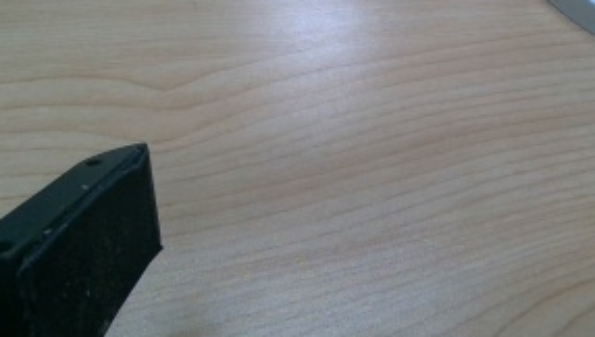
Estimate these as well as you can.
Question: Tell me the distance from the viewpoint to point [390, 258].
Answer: 12.6 cm.

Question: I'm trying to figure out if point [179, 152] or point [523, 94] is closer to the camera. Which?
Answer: Point [179, 152].

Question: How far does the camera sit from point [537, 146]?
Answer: 15.4 cm.

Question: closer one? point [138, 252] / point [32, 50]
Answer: Point [138, 252].

